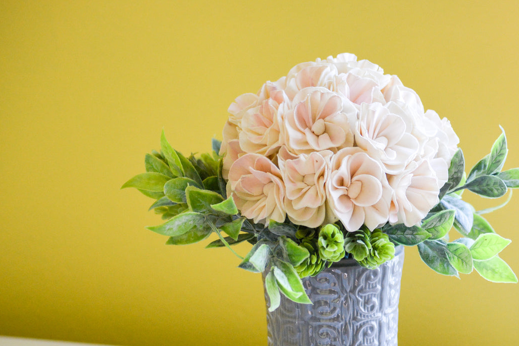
The green leaf near (177,224) vs the spot at pixel (506,313): is the first one farther from the camera?
1) No 2) Yes
=> 1
I'd like the distance from the camera to the flower arrangement near (333,180).
1) 33 centimeters 2) 70 centimeters 3) 16 centimeters 4) 8 centimeters
=> 2
How much distance lies between the flower arrangement near (333,180) and the green leaf near (177,224), point to point?
1) 25 centimeters 2) 12 centimeters
=> 2
the depth at the spot at pixel (350,147)?
1) 22 centimeters 2) 40 centimeters 3) 71 centimeters
=> 3
Kindly provide the distance between the blush pink bloom near (358,190) and the spot at pixel (471,97).
1) 36 centimeters 2) 24 centimeters
=> 1
